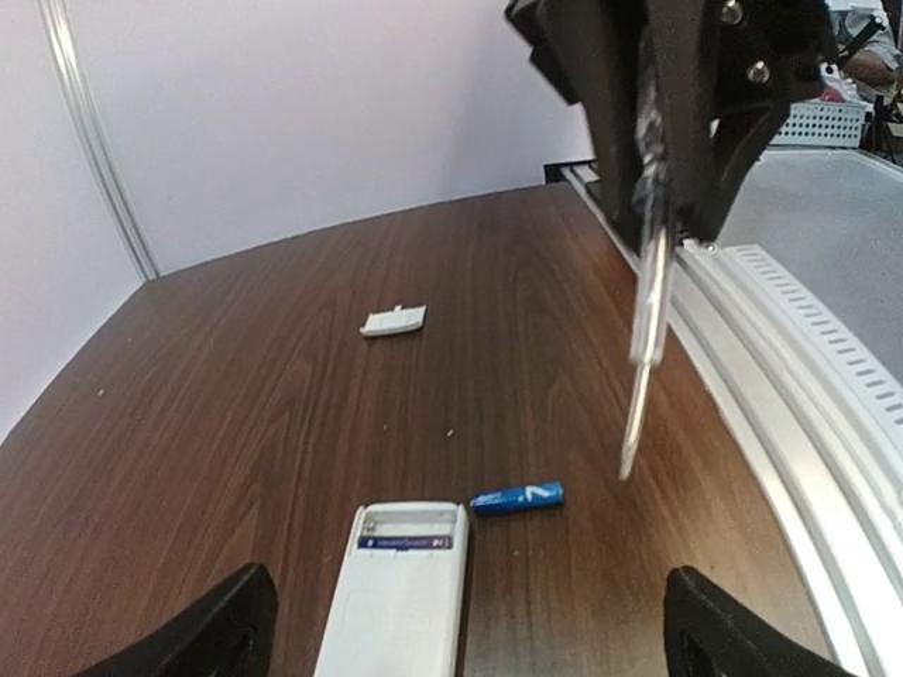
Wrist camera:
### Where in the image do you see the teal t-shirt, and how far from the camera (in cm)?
Not in the image

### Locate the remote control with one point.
(395, 600)

